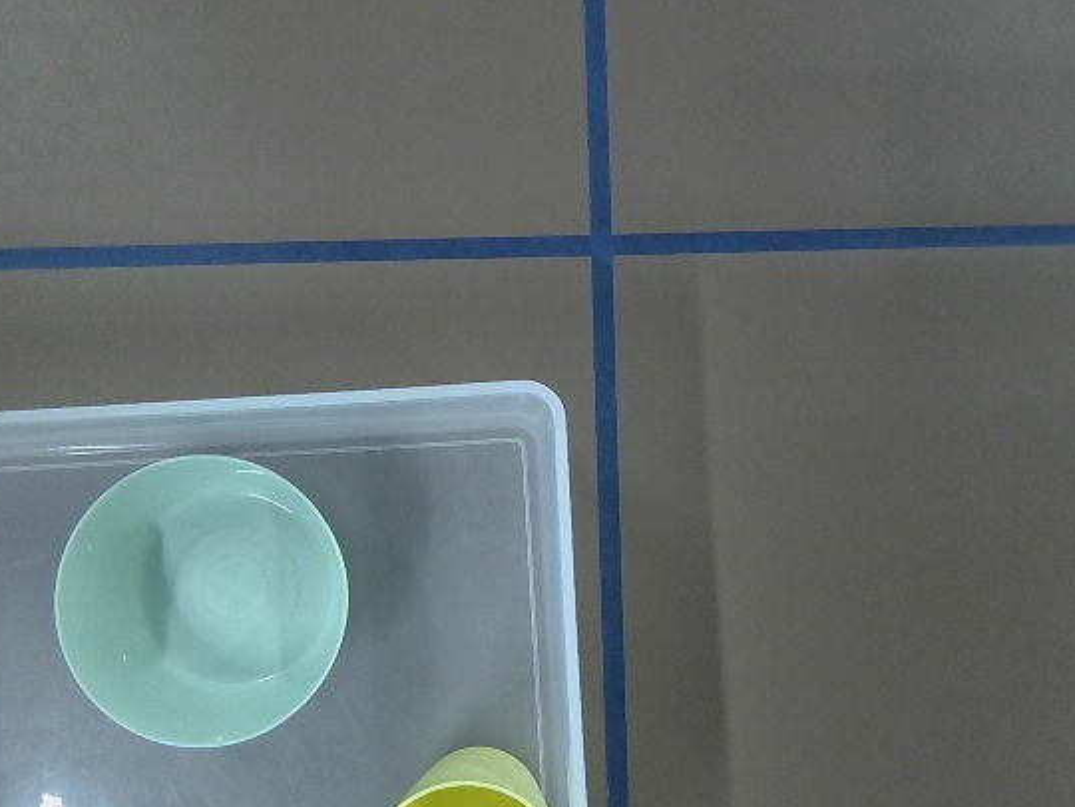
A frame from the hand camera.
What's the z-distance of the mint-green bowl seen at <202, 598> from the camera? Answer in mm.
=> 423 mm
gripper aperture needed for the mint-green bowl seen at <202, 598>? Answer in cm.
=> 12.0 cm
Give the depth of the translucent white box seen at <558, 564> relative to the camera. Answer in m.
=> 0.339 m
